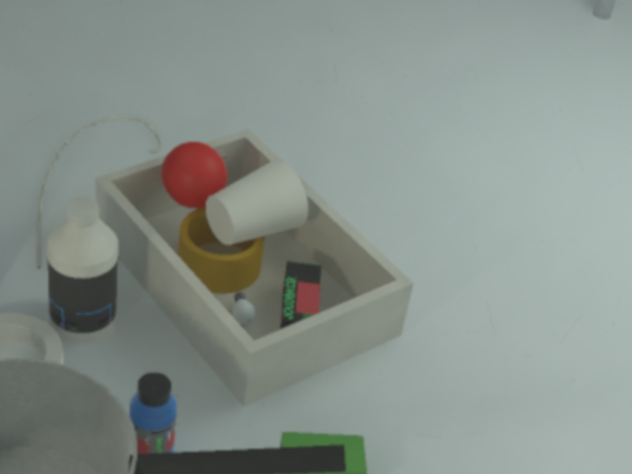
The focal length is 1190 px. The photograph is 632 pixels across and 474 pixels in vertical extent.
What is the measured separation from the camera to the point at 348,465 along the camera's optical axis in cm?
108.1

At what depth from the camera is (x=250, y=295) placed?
4.162ft

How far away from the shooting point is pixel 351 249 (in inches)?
49.56

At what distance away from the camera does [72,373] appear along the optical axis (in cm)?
100.8

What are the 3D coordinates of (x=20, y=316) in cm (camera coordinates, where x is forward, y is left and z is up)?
(117.2, 29.4, -8.0)

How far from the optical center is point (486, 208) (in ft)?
4.731

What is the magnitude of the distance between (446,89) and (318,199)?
1.368 feet

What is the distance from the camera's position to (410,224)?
4.591 ft

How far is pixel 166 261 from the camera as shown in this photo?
119.2 cm

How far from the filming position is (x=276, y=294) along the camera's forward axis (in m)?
1.275

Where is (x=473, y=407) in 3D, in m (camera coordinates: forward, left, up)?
(1.191, -0.156, -0.169)

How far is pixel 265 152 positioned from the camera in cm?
134.6

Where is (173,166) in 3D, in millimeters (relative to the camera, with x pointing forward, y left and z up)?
(1256, 151, 75)
